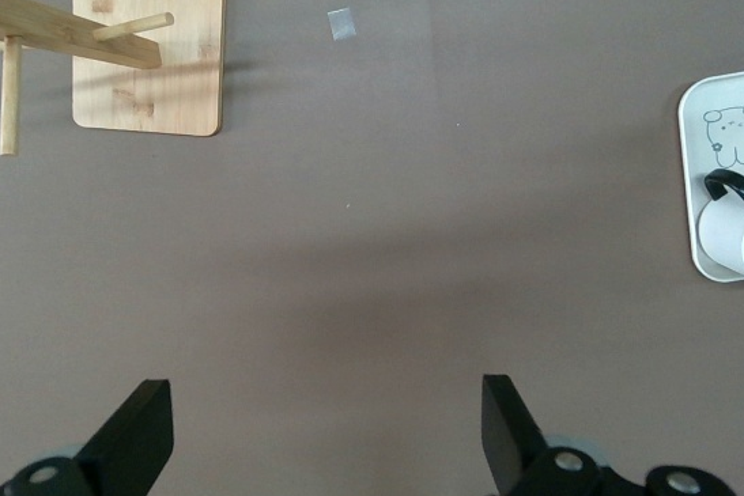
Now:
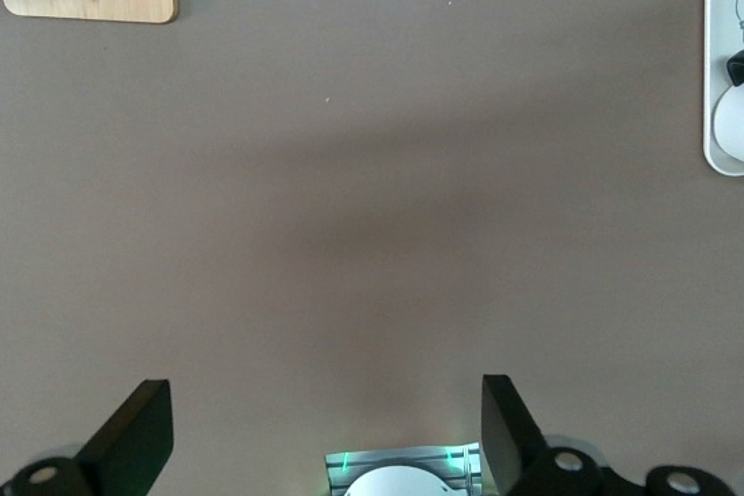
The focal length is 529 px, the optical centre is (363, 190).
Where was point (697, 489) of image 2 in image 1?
on the gripper
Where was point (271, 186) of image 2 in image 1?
[293, 283]
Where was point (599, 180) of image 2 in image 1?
[597, 283]
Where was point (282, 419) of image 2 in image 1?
out of view
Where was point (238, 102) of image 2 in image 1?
[268, 206]
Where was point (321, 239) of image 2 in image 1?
[338, 335]
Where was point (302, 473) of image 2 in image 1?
out of view
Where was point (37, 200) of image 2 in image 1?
[75, 291]
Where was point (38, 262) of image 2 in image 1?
[67, 351]
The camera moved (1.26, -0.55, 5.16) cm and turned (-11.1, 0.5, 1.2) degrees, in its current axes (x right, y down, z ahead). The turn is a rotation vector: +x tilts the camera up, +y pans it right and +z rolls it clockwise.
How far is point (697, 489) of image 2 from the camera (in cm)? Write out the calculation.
In image 1: it moves with the camera, so can't triangulate
Depth by eye ≈ 9.2 cm
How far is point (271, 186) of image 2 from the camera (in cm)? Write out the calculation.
In image 1: (293, 283)
Lens distortion: small
Without the rotation = (293, 283) rotated by (11.1, -0.5, -1.2) degrees = (290, 181)
Shift in x = 290 − 271 = 19 px
Pixels from centre = 290 − 363 = -73 px
Depth = (focal length × move right − pixels from centre × move ahead) ÷ shift = (529 × 1.26 − (-73) × 5.16) ÷ 19 = (666.54 − (-376.68)) ÷ 19 = 1043.22 ÷ 19 = 54.9 cm
